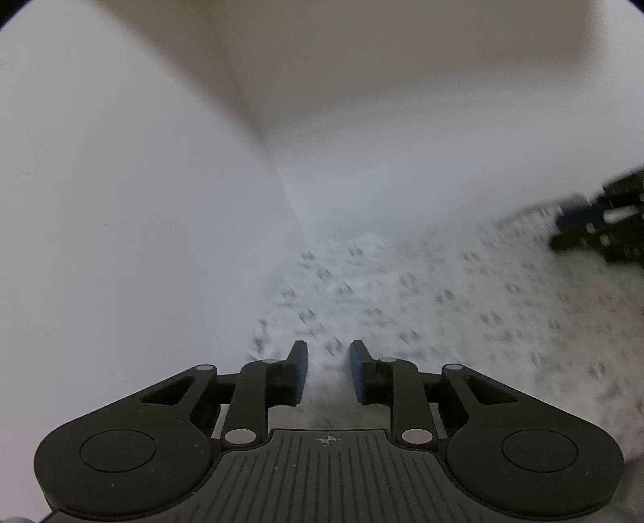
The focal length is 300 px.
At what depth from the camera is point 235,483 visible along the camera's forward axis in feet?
0.148

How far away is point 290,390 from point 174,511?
0.203 feet

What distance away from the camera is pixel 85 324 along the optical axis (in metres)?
0.094

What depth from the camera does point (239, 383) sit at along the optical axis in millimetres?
86

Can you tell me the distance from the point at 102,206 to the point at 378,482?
5.93 inches

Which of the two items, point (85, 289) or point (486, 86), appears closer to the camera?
point (85, 289)

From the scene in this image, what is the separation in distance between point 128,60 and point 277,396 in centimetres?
20.8

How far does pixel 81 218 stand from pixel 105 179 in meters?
0.025

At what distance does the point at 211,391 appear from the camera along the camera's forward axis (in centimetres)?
8.4

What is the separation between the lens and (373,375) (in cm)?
10.2

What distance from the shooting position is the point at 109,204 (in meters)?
0.115

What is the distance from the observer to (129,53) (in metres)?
0.121

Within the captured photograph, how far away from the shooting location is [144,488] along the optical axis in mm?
38

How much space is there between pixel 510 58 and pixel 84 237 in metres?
0.404

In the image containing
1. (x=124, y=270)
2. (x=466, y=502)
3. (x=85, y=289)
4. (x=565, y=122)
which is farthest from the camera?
(x=565, y=122)

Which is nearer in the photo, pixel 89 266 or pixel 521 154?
pixel 89 266

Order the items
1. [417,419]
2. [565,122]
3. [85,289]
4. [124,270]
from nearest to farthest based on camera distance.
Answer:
[417,419], [85,289], [124,270], [565,122]

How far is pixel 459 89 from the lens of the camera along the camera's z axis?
264 mm

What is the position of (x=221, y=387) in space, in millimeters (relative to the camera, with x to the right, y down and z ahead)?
(-35, 37, 89)

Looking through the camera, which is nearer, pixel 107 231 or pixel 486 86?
pixel 107 231

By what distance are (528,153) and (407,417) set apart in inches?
13.45

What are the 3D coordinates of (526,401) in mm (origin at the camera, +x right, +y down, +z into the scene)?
(54, 35, 65)

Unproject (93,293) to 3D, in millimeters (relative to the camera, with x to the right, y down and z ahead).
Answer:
(-102, 9, 102)
